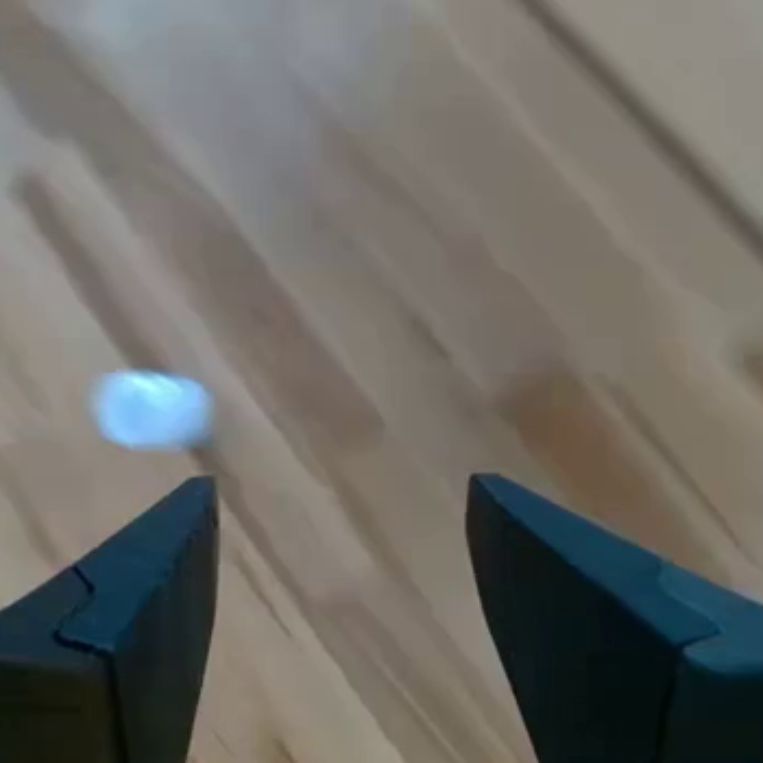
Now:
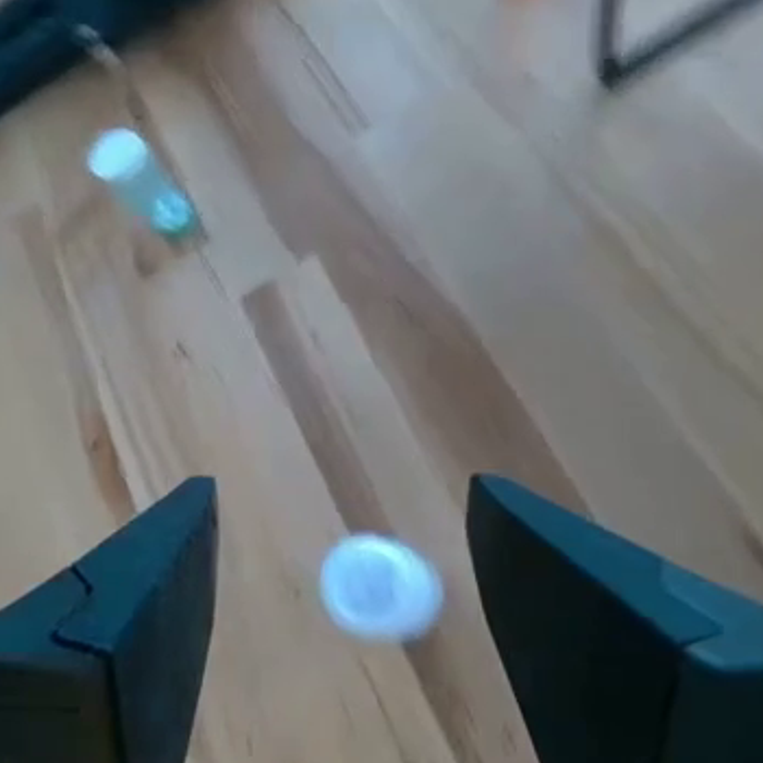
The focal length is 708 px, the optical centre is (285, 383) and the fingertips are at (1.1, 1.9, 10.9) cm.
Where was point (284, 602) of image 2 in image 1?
[90, 437]
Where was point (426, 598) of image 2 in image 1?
[201, 413]
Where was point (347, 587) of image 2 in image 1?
[125, 411]
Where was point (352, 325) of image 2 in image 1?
[113, 197]
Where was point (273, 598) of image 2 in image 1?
[82, 436]
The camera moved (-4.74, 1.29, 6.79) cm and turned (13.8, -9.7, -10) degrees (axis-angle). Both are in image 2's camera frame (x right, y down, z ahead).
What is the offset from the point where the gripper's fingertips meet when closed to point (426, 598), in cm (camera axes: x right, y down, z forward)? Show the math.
Match in image 1: (201, 413)
Lens distortion: small
Corrected for the turn = (201, 413) rotated by (-13.8, 9.7, 10) degrees = (301, 583)
Shift in x = 301 - 426 = -125 px
Pixels from centre = 301 - 285 = 16 px
Depth = (focal length × move right - pixels from centre × move ahead) / shift = (708 × (-4.74) - 16 × 6.79) / (-125) = (-3355.92 - 108.64) / (-125) = -3464.56 / (-125) = 27.7 cm
Right of the camera = (x - centre x) × depth / focal length = (426 - 285) × 27.7 / 708 = 5.5 cm
Down from the camera = (y - centre y) × depth / focal length = (598 - 383) × 27.7 / 708 = 8.4 cm
From the fingertips = (right, down, depth) - fingertips = (5.5, 8.4, 27.7) - (1.1, 1.9, 10.9) = (4.4, 6.5, 16.8) cm
Is that point where the fingertips would close? no
